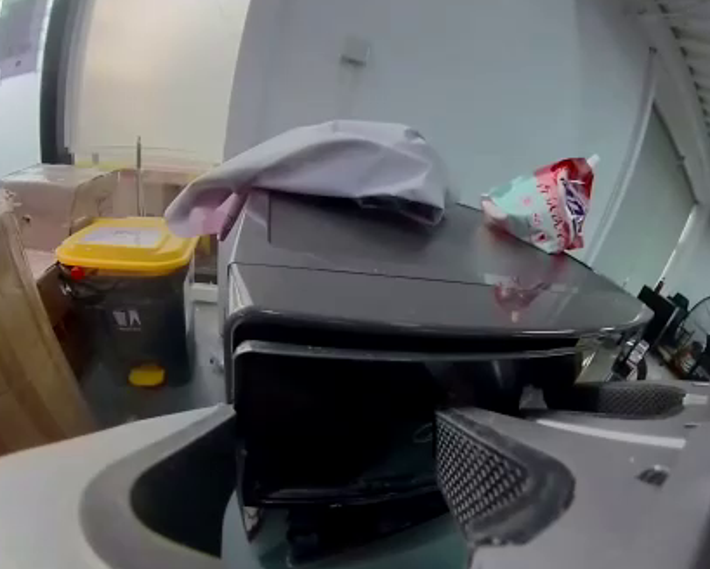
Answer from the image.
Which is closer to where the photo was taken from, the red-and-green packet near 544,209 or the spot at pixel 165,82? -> Going with the red-and-green packet near 544,209.
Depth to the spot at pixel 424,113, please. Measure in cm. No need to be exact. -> Its depth is about 87 centimeters.
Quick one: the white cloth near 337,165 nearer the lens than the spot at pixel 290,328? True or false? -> False.
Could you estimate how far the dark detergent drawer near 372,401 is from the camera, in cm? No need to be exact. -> About 9 centimeters from the camera.
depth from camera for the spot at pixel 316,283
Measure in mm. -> Approximately 102 millimeters.
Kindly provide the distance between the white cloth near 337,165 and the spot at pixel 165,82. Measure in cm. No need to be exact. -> Roughly 122 centimeters.
